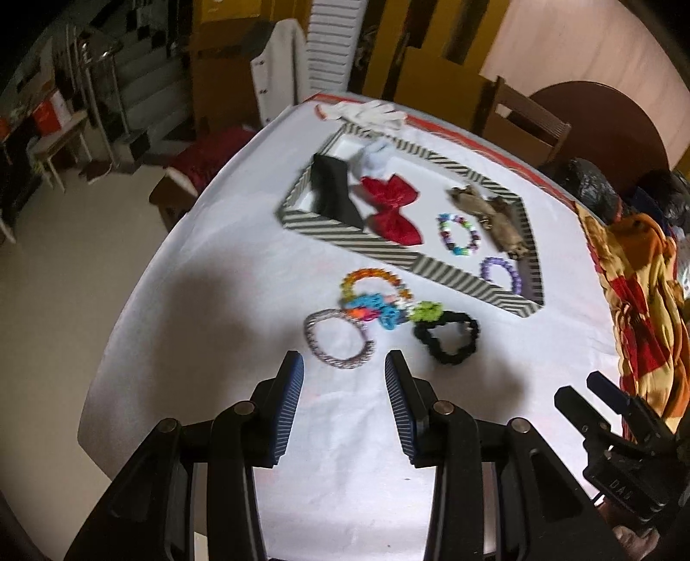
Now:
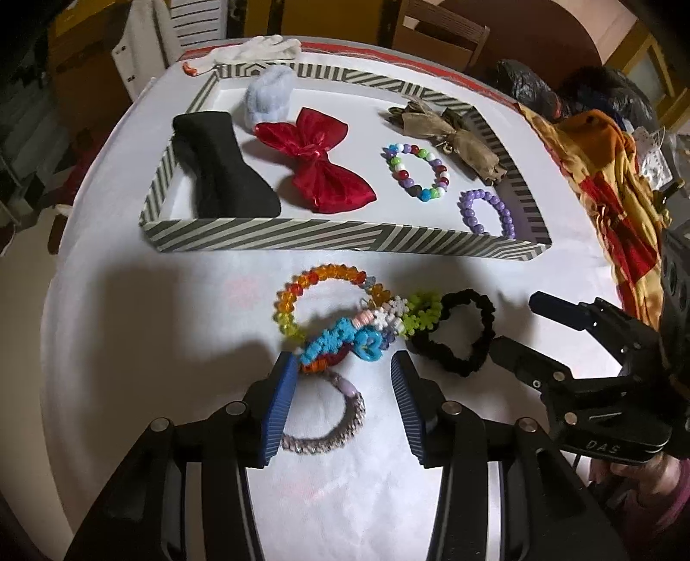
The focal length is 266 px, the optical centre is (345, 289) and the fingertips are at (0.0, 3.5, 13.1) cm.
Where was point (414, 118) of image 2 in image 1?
[467, 198]
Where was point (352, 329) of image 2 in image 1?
[382, 301]
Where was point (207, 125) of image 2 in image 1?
[333, 166]
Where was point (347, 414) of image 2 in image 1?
[362, 352]
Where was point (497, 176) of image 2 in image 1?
[518, 252]
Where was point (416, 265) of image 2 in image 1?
[435, 289]
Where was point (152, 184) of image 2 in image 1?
[296, 187]
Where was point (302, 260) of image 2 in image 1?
[366, 262]
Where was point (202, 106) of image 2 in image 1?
[330, 149]
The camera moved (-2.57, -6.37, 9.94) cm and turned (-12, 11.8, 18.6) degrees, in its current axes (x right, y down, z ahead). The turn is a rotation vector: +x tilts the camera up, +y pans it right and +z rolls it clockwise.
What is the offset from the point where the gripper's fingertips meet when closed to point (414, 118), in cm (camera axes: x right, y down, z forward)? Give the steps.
Same point in image 1: (467, 198)
Lens distortion: significant, but it mostly cancels in the depth
Without the rotation = (467, 198) rotated by (12, -11.8, -18.6) degrees = (371, 110)
Parallax in x = 371 - 414 = -43 px
Pixels from centre = 371 - 345 = 26 px
Depth = (focal length * move right - pixels from centre * move ahead) / parallax = (266 * (-2.57) - 26 * 9.94) / (-43) = (-683.62 - 258.44) / (-43) = -942.06 / (-43) = 21.9 cm
Right of the camera: about 6.9 cm
Down from the camera: about -17.2 cm
From the fingertips = (right, down, depth) - fingertips = (6.9, -17.2, 21.9) - (0.0, 3.5, 13.1) = (6.9, -20.7, 8.8) cm
Between the fingers? no
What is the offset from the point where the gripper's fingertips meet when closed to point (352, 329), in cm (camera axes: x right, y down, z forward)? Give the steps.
Same point in image 1: (382, 301)
Lens distortion: small
Without the rotation = (382, 301) rotated by (12, -11.8, -18.6) degrees = (321, 242)
Parallax in y = 242 - 329 = -87 px
Pixels from centre = 242 - 289 = -47 px
Depth = (focal length * move down - pixels from centre * move ahead) / parallax = (266 * (-6.37) - (-47) * 9.94) / (-87) = (-1694.42 - (-467.18)) / (-87) = -1227.24 / (-87) = 14.1 cm
Right of the camera = (x - centre x) * depth / focal length = (352 - 345) * 14.1 / 266 = 0.4 cm
Down from the camera = (y - centre y) * depth / focal length = (329 - 289) * 14.1 / 266 = 2.1 cm
From the fingertips = (right, down, depth) - fingertips = (0.4, 2.1, 14.1) - (0.0, 3.5, 13.1) = (0.4, -1.4, 1.0) cm
Between the fingers? maybe
